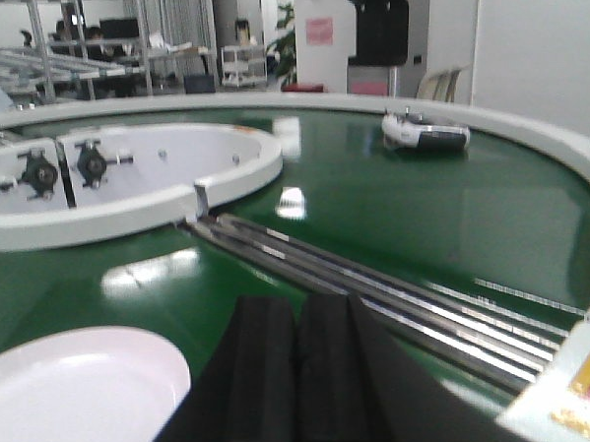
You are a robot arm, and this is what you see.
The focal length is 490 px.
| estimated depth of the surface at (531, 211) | 657 millimeters. |
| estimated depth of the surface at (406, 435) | 69 millimeters. |
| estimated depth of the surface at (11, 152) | 977 millimeters. |
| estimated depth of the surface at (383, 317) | 445 millimeters. |
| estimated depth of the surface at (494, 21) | 2996 millimeters. |
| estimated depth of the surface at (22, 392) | 364 millimeters. |
